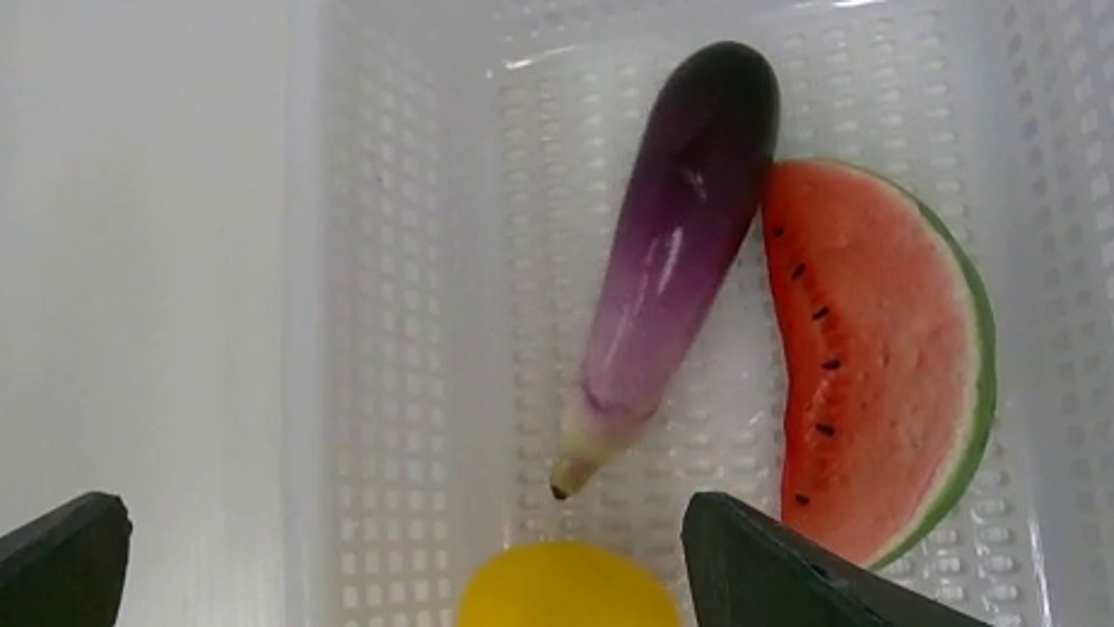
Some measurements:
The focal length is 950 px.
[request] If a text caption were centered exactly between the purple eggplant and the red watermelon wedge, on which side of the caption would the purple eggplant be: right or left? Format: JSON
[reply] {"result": "left"}
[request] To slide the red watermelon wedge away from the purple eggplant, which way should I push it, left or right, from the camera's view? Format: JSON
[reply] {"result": "right"}
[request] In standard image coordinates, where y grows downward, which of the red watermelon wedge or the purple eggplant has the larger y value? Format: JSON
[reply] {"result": "the red watermelon wedge"}
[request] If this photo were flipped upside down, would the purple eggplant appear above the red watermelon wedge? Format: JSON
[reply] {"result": "no"}
